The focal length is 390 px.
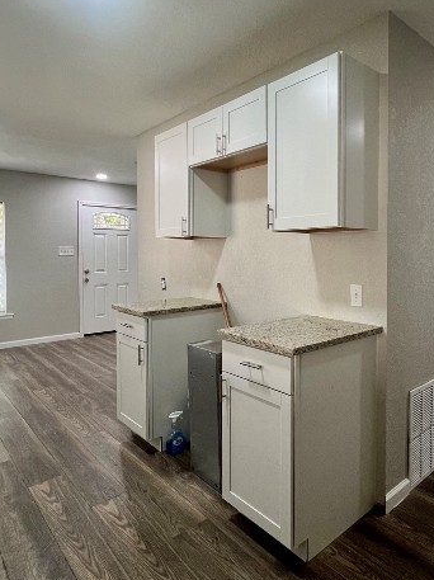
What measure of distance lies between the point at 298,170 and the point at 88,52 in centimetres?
154

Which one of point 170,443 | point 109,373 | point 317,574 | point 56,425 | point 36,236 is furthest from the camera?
point 36,236

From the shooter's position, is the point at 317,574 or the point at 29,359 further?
the point at 29,359

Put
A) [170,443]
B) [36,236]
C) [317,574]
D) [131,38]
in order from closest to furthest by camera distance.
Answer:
[317,574] → [131,38] → [170,443] → [36,236]

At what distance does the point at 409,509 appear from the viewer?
6.61 ft

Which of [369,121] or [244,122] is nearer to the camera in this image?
[369,121]

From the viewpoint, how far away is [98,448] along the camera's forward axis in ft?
9.40

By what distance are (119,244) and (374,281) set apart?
18.4 ft

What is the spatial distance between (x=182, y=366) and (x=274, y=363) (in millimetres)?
1257

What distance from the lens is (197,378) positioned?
2.39m

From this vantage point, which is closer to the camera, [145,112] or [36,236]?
[145,112]

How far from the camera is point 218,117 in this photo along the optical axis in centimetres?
251

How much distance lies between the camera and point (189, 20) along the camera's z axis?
200cm

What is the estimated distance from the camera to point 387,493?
1997mm

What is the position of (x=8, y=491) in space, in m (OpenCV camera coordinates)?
(-1.16, 1.14, 2.45)

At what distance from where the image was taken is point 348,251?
2065 mm

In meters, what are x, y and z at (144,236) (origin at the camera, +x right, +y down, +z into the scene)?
(-0.72, -0.57, 4.12)

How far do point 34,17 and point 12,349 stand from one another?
490cm

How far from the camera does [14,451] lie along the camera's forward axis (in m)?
2.91

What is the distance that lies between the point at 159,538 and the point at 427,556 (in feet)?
4.04

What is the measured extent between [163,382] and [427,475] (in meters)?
1.77

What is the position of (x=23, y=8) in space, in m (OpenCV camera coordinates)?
(-0.94, -1.40, 1.98)

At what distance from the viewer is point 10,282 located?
6.00 metres
